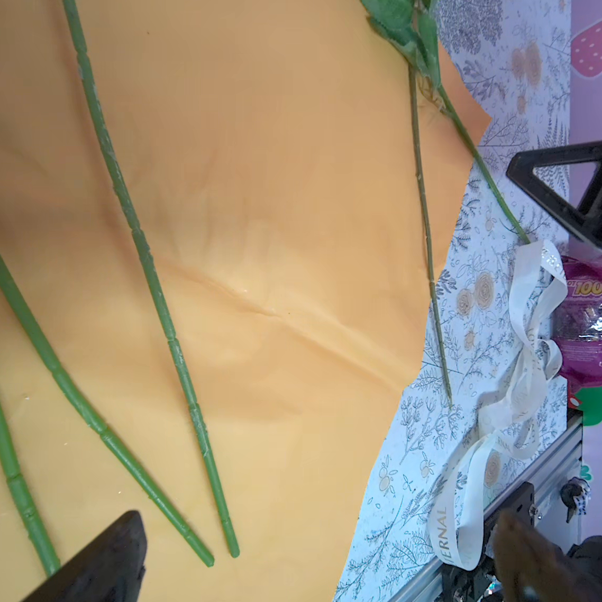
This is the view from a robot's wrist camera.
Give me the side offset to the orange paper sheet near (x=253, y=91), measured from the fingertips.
38 millimetres to the left
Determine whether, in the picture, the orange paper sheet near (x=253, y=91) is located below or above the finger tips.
above
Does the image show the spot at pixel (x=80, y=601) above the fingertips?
no
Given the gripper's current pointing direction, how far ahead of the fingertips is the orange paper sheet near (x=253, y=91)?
183 millimetres
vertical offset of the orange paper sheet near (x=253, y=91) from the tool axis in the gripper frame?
109 millimetres up
